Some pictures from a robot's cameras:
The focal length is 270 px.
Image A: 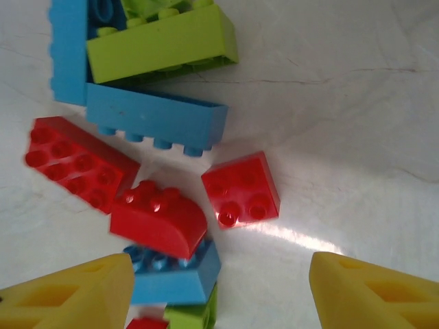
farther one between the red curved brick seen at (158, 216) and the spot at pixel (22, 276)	The spot at pixel (22, 276)
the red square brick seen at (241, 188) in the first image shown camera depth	5 in
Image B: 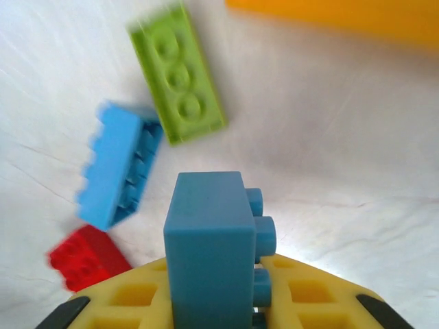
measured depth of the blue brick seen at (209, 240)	2 in
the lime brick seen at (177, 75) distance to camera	5 in
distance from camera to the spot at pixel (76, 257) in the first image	8 in
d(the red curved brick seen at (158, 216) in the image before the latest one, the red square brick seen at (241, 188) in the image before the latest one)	2 in
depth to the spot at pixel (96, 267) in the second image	6 in
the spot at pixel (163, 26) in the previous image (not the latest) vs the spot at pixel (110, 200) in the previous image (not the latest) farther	The spot at pixel (110, 200) in the previous image (not the latest)
